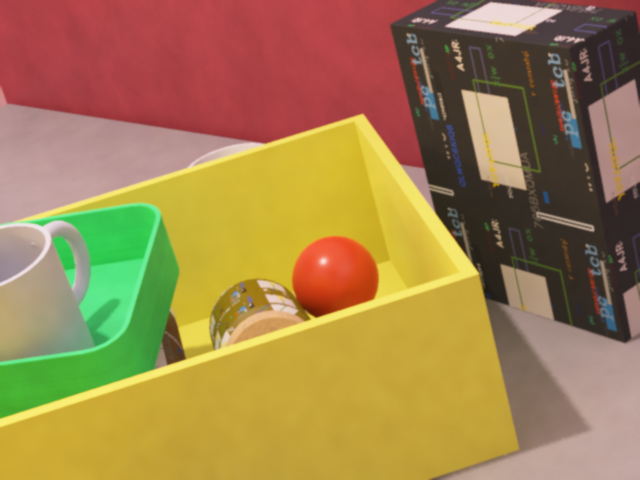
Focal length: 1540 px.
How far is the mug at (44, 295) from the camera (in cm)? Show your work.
Physical size ≈ 8.0 cm
Endpoints: (41, 227), (47, 355)
Apparent size = √((47 − 41)² + (355 − 227)²) = 128 px
Depth = focal length × physical size / apparent size = 1540 × 8.0 / 128 = 96.2 cm
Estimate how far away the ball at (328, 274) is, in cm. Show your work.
Physical size ≈ 5.5 cm
Endpoints: (293, 286), (374, 260)
Apparent size = √((374 − 293)² + (286 − 260)²) = 85 px
Depth = focal length × physical size / apparent size = 1540 × 5.5 / 85 = 99.6 cm
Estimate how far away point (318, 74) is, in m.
1.38
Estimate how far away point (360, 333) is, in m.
0.86
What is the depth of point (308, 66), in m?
1.38
